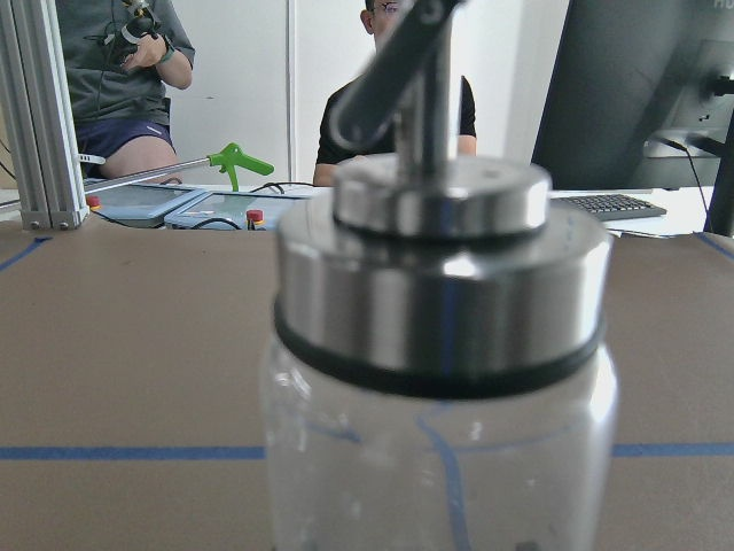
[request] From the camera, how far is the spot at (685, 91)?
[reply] About 756 millimetres from the camera.
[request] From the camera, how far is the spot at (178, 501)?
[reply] About 262 millimetres from the camera.
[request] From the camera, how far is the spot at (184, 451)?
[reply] About 295 millimetres from the camera.
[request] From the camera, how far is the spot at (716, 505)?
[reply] About 273 millimetres from the camera.
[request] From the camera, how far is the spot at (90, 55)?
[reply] About 1467 millimetres from the camera.
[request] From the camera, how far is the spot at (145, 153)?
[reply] About 1423 millimetres from the camera.
